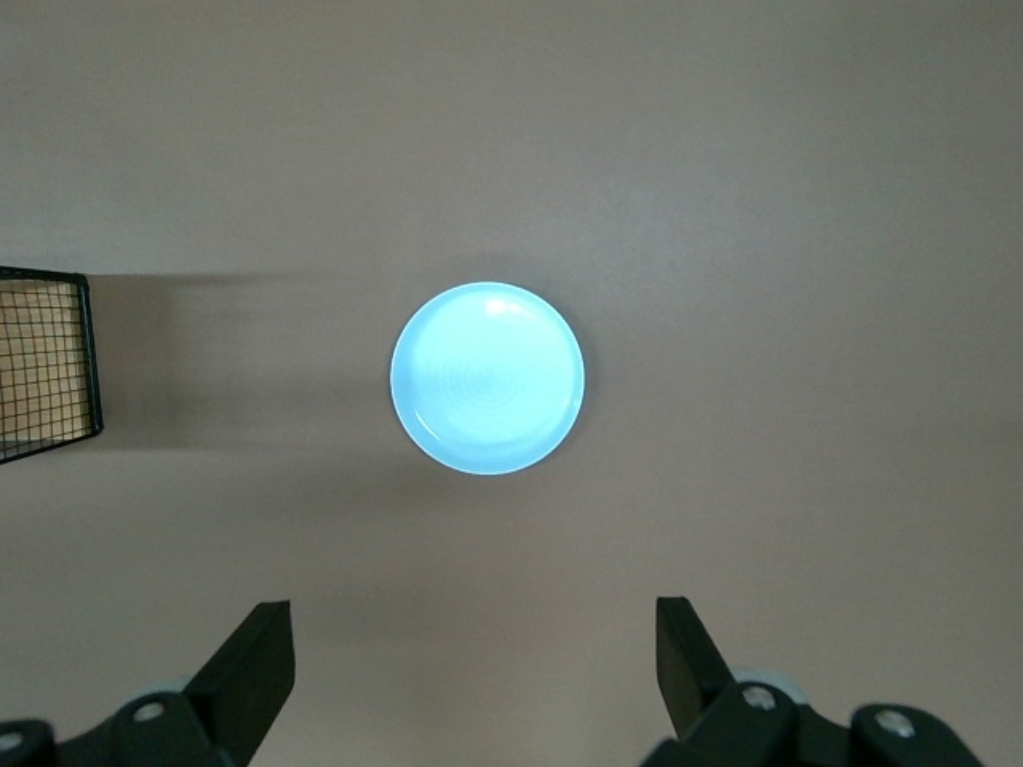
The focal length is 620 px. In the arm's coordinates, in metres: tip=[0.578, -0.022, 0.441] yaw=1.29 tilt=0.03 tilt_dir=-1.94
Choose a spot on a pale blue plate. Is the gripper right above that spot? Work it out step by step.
Pale blue plate: at (488, 382)
Where the gripper would land: (512, 396)
Gap right in the picture ≈ -0.024 m
Gap up in the picture ≈ 0.014 m
Picture right, in the arm's axes = (cos(yaw), sin(yaw)) = (cos(1.29), sin(1.29)) = (0.277, 0.961)
Picture up, in the arm's axes = (-sin(yaw), cos(yaw)) = (-0.961, 0.277)
Move = gap right · picture right + gap up · picture up = -0.024 · (0.277, 0.961) + 0.014 · (-0.961, 0.277) = (-0.020, -0.019) m
Goal = tip + move = (0.578, -0.022) + (-0.020, -0.019) = (0.558, -0.041) m
Length of the move = √((-0.020)² + (-0.019)²) = 0.028 m
Lined up (within 0.02 m)? 0.028 ≥ 0.02, so no
